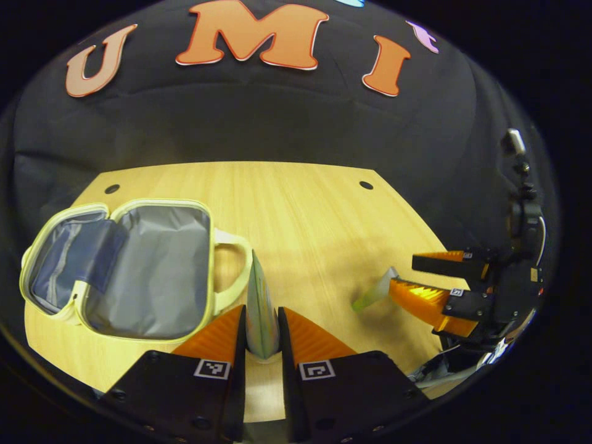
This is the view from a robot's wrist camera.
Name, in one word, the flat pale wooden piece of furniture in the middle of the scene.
Table
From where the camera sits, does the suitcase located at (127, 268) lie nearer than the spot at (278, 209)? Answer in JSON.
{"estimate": true}
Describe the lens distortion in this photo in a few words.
Strong fisheye curvature, dark corners
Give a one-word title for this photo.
Robotics
